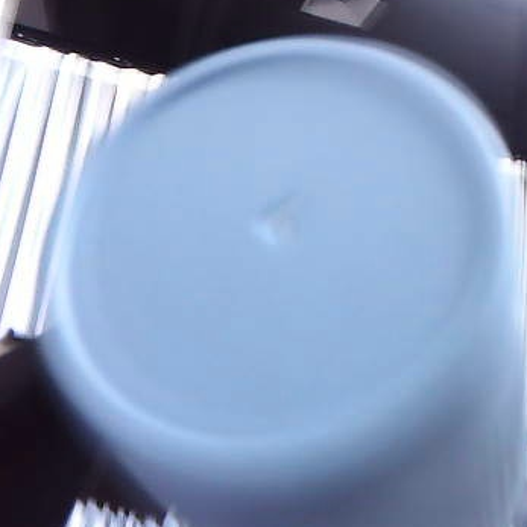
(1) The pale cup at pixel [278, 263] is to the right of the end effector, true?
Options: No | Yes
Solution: No
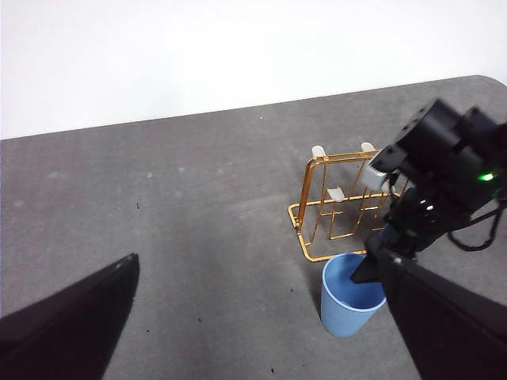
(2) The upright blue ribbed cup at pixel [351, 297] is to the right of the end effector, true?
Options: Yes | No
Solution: Yes
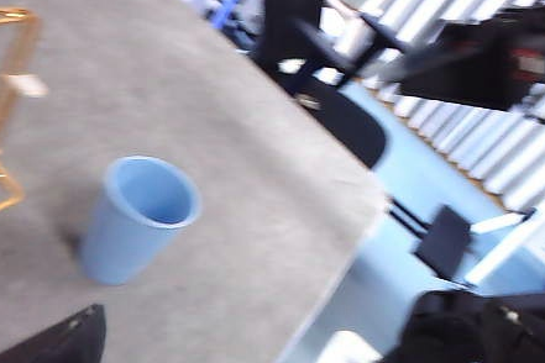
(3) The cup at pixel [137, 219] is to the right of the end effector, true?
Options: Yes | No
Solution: No
